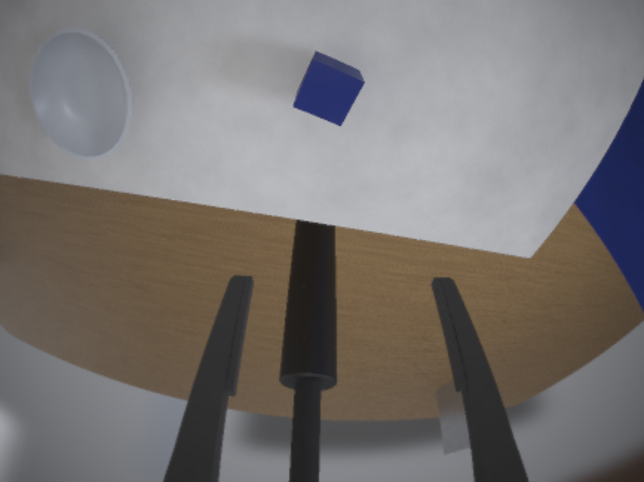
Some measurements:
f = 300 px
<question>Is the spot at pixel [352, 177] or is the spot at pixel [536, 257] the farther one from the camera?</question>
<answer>the spot at pixel [536, 257]</answer>
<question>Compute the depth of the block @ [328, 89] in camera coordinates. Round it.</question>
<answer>0.13 metres</answer>
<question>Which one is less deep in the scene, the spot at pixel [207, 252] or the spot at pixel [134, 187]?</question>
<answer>the spot at pixel [134, 187]</answer>
